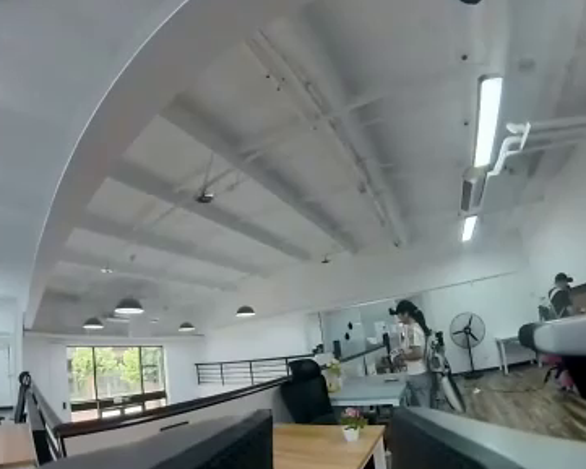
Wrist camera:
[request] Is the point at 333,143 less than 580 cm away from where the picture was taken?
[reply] yes
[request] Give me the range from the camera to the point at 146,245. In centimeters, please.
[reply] About 486.9 cm.
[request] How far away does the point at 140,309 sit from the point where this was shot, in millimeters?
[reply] Close to 4010 mm.
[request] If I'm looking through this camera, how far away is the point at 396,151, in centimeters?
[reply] It's roughly 315.1 cm from the lens.
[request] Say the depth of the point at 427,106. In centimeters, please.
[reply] The point at 427,106 sits about 242.5 cm away.
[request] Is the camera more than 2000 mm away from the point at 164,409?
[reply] no
